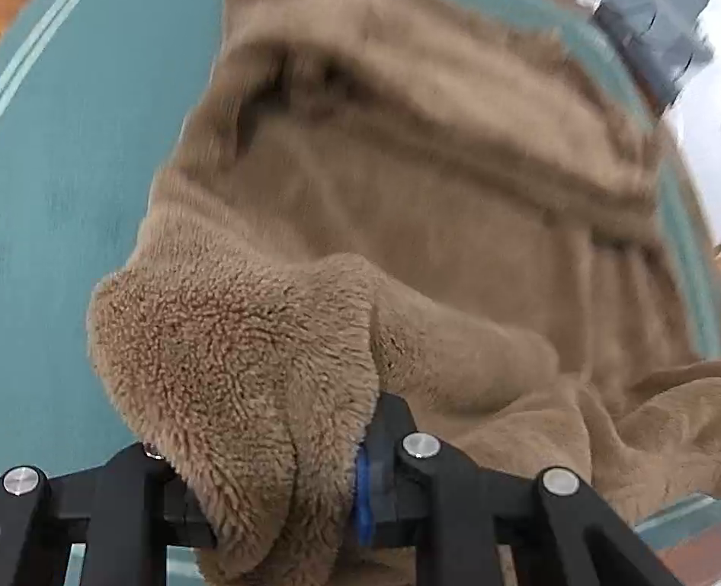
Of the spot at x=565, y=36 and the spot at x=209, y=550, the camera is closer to the spot at x=209, y=550.
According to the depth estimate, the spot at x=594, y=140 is 40 centimeters from the camera.
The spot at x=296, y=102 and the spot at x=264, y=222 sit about 9 centimeters from each other.
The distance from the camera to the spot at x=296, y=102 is 27 centimeters.
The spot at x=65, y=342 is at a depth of 20 centimeters.
